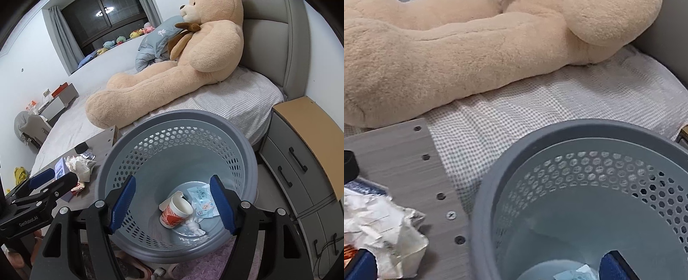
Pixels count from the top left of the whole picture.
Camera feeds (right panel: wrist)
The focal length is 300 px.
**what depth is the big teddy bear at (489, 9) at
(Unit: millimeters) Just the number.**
732

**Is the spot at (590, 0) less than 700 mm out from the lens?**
Yes.

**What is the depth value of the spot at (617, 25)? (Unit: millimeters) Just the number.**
494

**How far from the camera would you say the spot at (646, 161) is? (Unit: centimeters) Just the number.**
31.5

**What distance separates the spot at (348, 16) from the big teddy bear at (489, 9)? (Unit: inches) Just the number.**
14.3

